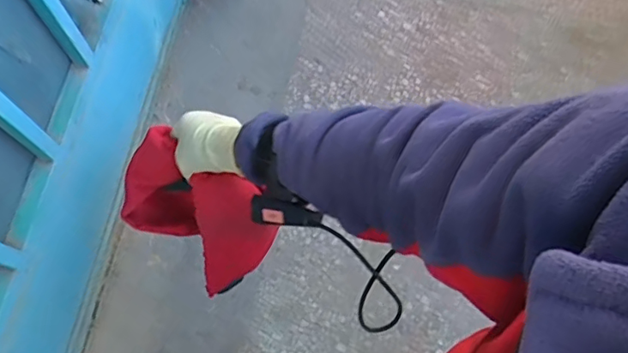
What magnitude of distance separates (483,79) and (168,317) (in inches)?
27.21

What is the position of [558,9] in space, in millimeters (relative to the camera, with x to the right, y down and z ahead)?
(484, -330, 1069)

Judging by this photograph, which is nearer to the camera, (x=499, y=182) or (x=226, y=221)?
(x=499, y=182)

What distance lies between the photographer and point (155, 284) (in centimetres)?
85.8

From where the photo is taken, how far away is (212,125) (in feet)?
1.930

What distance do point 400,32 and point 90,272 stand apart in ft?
2.277

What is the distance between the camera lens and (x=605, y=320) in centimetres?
16.9

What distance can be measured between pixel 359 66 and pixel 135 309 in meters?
0.573

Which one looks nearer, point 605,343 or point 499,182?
point 605,343

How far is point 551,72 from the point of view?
3.303 ft

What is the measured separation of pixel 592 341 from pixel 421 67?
0.888 meters

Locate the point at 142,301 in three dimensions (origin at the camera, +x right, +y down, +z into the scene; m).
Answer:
(-0.271, 0.197, 0.855)

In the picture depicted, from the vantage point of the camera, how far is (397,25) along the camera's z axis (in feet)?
3.442

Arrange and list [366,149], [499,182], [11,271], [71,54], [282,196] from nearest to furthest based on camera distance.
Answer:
[499,182], [366,149], [282,196], [11,271], [71,54]

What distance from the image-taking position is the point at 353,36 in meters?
1.034

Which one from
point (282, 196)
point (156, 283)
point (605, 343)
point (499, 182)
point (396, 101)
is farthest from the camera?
point (396, 101)

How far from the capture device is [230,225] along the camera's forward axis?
637 mm

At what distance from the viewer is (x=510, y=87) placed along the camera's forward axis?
99.8 centimetres

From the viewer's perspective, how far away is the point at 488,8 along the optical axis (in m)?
1.070

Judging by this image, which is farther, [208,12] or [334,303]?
[208,12]

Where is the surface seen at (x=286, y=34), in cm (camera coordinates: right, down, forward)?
(-5.1, -27.0, 102.9)

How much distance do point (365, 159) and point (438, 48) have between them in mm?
695

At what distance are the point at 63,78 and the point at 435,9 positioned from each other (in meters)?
0.716
